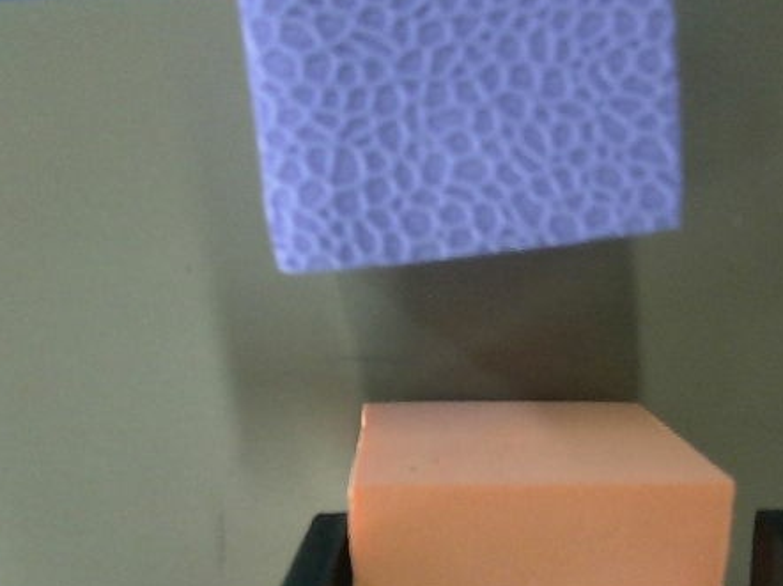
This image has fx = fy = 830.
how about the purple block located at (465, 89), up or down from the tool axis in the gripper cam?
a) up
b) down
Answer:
a) up
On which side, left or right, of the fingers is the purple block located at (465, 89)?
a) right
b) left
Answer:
b) left
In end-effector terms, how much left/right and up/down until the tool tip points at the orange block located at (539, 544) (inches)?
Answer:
Left: 0.2 in / up: 0.5 in
